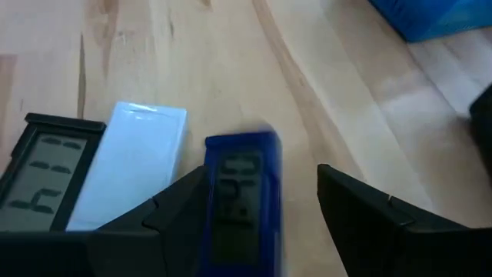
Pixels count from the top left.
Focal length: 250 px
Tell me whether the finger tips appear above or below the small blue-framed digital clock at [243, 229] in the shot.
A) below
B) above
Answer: B) above
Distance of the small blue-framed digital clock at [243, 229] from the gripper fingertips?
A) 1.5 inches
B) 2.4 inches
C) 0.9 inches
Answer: C) 0.9 inches
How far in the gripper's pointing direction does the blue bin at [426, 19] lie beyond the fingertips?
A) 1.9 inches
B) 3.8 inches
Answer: B) 3.8 inches
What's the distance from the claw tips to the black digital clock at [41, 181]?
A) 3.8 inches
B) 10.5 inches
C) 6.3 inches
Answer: A) 3.8 inches
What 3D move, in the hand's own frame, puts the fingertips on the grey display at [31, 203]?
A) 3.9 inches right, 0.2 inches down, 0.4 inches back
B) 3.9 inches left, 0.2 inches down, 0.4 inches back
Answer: B) 3.9 inches left, 0.2 inches down, 0.4 inches back
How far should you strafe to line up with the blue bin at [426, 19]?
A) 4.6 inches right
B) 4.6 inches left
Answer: A) 4.6 inches right
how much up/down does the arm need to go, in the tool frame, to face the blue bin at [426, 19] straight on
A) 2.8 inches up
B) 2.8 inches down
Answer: A) 2.8 inches up
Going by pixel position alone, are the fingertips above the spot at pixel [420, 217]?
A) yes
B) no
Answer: A) yes
